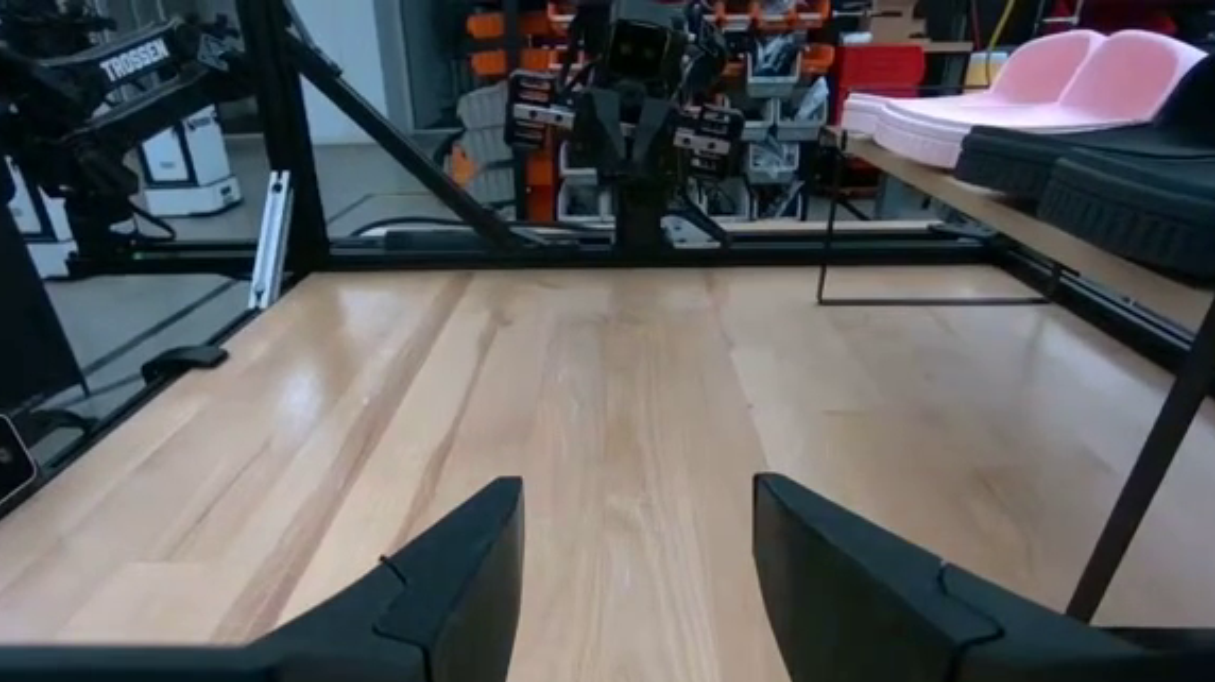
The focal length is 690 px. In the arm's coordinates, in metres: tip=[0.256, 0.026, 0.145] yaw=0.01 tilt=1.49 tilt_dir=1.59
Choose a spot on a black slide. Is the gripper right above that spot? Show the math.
Black slide: at (1196, 128)
Spot straight below the gripper: below the picture
Gap right in the picture ≈ 0.292 m
Gap up in the picture ≈ 0.260 m
Picture right, in the arm's axes = (cos(yaw), sin(yaw)) = (cos(0.01), sin(0.01)) = (1.000, 0.010)
Picture up, in the arm's axes = (-sin(yaw), cos(yaw)) = (-0.010, 1.000)
Move = gap right × picture right + gap up × picture up = 0.292 × (1.000, 0.010) + 0.260 × (-0.010, 1.000) = (0.289, 0.263) m
Goal = tip + move = (0.256, 0.026) + (0.289, 0.263) = (0.545, 0.289) m
Distance to move = √(0.289² + 0.263²) = 0.391 m
Lined up (within 0.02 m)? 0.391 ≥ 0.02, so no
